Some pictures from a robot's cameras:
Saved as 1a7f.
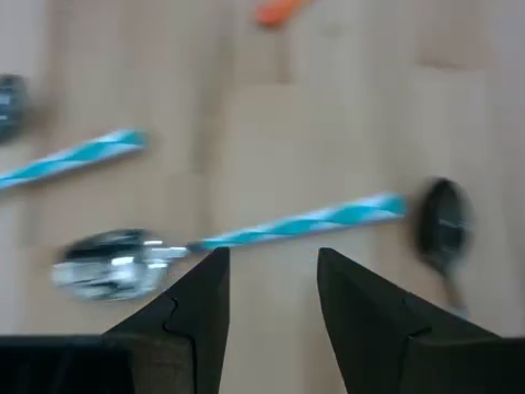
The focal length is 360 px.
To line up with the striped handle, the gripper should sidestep right.
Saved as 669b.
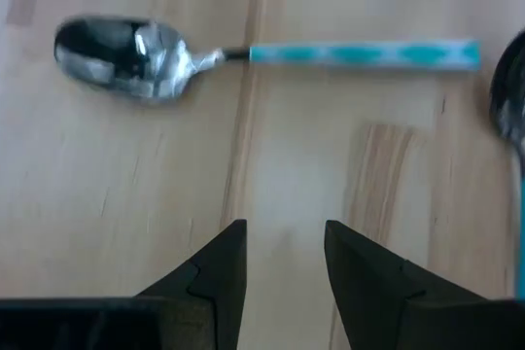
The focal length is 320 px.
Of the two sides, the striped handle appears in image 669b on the right.
